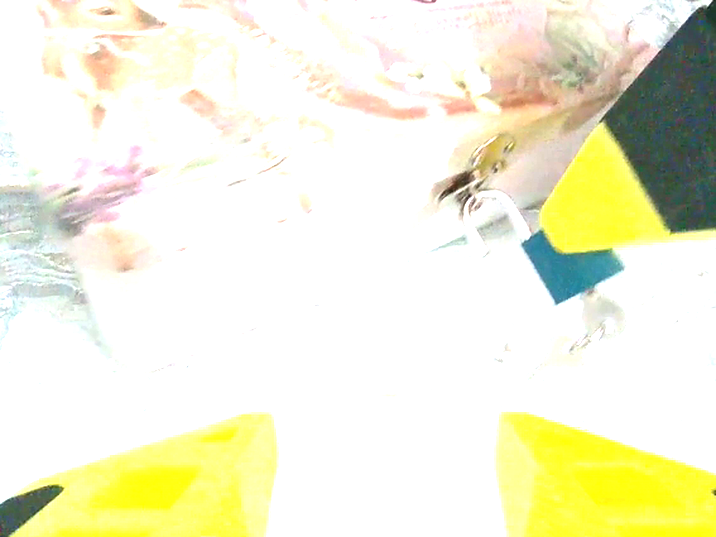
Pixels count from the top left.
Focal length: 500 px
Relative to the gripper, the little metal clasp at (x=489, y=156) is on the right.
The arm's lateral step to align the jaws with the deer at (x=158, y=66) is 5.7 cm left.
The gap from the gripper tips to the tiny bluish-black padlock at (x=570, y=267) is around 9.4 cm.
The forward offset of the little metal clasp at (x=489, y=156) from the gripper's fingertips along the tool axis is 9.5 cm.
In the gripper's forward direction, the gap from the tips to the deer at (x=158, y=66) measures 6.2 cm.
